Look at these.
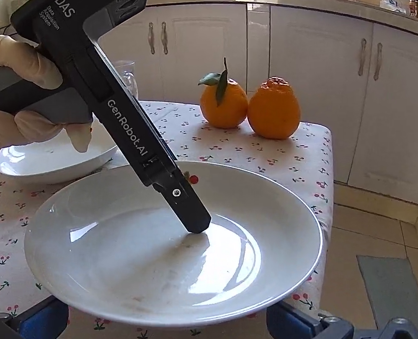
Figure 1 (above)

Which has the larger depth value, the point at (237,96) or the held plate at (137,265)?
The point at (237,96)
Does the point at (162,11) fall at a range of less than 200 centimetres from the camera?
Yes
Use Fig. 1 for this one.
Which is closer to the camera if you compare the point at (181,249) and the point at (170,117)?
The point at (181,249)
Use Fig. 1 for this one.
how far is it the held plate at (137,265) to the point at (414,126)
123.9 centimetres
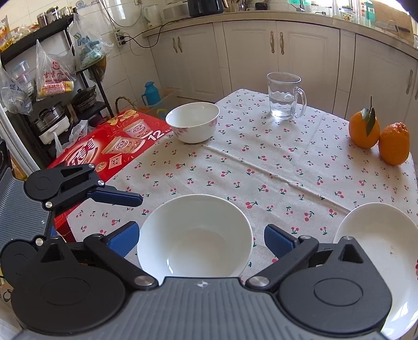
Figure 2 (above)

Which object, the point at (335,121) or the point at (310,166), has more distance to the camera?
The point at (335,121)
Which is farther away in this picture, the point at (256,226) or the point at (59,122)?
The point at (59,122)
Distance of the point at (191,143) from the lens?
39.4 centimetres
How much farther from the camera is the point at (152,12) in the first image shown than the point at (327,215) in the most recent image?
95.5 centimetres
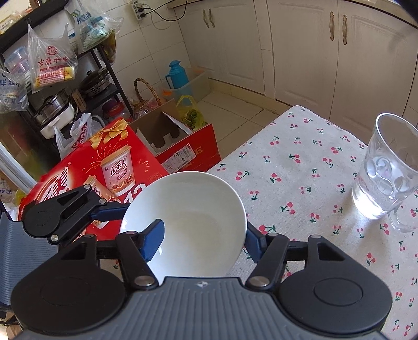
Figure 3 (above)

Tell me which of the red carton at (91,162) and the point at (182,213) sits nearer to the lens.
The point at (182,213)
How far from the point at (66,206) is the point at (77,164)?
29.5 centimetres
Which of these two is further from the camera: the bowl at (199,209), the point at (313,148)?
The point at (313,148)
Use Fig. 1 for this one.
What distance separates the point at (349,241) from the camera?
108.5 centimetres
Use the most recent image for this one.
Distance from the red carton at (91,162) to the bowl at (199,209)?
33.0 centimetres
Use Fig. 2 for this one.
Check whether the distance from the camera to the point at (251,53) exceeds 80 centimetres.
Yes
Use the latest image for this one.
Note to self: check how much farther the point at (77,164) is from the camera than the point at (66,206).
23.8 centimetres
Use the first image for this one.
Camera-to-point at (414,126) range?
102.6 centimetres
